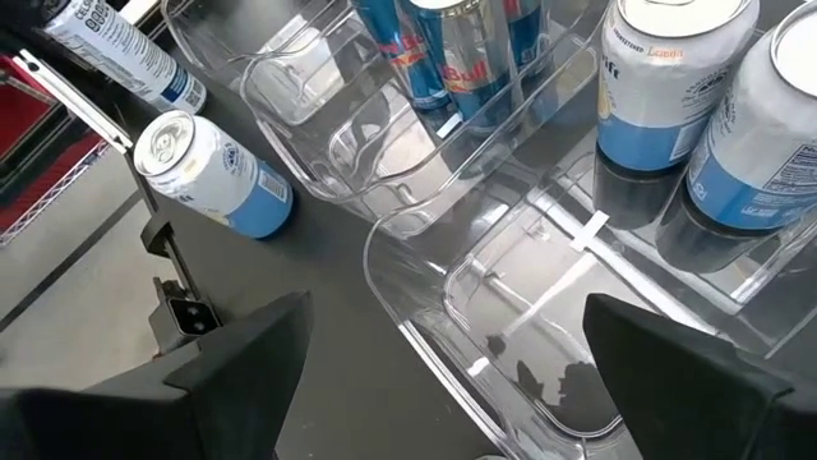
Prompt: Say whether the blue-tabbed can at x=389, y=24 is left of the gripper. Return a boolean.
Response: True

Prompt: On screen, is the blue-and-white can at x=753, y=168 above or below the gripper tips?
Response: The blue-and-white can at x=753, y=168 appears above the gripper tips in the picture.

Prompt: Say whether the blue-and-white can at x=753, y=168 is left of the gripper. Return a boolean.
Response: False

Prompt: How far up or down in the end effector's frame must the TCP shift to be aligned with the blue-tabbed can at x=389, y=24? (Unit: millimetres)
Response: You'd move 89 millimetres up.

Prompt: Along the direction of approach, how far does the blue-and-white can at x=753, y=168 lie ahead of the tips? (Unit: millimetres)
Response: Estimated 101 millimetres.

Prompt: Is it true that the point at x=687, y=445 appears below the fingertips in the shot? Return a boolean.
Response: True.

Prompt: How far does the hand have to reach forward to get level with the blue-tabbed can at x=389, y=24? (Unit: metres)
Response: Estimated 0.225 metres.

